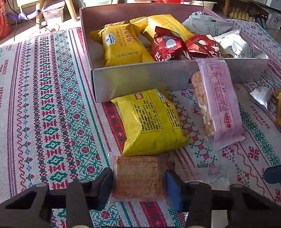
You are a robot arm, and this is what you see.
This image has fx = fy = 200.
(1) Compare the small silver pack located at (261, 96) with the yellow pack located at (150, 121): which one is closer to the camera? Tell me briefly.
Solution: Closer: the yellow pack
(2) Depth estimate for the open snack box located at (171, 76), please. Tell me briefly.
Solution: Close to 21.6 cm.
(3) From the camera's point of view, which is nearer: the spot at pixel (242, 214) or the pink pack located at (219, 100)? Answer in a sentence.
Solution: The spot at pixel (242, 214) is closer.
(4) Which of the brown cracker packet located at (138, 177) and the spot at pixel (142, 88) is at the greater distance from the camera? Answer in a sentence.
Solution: My answer is the spot at pixel (142, 88).
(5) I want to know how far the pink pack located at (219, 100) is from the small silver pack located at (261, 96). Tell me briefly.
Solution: roughly 9.6 cm
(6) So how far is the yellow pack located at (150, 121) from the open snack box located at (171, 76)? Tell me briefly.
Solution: Approximately 7.2 cm.
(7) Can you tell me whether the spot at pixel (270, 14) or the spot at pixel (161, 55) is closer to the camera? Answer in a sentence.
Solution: The spot at pixel (161, 55) is closest.
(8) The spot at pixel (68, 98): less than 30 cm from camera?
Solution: yep
